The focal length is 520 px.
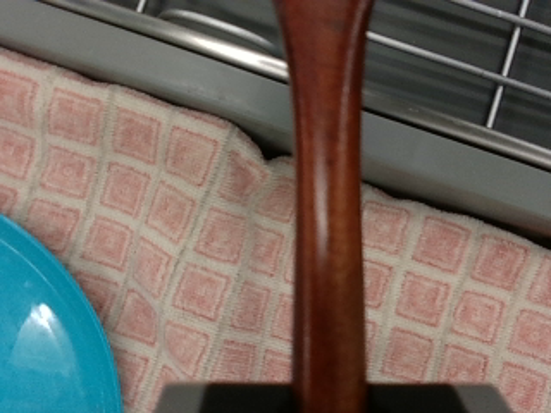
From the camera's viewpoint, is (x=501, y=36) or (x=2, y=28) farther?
(x=501, y=36)

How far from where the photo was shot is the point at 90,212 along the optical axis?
198mm

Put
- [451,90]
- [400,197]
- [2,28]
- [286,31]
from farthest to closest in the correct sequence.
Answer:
[451,90] > [400,197] > [2,28] > [286,31]

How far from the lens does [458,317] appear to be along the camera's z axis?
19.9cm

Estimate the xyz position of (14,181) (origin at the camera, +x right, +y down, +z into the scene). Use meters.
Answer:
(-0.100, -0.009, 0.197)

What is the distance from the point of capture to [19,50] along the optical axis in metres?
0.187

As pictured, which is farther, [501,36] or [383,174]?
[501,36]

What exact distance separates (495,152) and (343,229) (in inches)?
4.59

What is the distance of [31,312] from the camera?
19.3 centimetres

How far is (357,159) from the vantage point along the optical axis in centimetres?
8.9

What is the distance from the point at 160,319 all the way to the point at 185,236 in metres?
0.032

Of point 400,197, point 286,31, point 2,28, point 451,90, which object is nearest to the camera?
point 286,31

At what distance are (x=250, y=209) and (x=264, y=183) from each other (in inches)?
0.46

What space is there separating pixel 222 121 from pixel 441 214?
89mm

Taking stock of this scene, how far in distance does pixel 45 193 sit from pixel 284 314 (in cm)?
10.1

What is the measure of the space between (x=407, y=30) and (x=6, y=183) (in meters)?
0.200

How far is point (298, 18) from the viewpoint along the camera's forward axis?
0.088m

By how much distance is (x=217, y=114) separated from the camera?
18.7cm

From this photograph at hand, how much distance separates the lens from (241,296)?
0.651 ft

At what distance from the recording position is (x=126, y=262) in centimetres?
20.0

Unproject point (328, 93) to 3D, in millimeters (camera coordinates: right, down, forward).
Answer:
(7, -18, 87)

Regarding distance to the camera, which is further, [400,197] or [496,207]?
[400,197]

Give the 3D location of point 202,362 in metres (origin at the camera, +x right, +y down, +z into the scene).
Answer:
(-0.030, 0.057, 0.193)
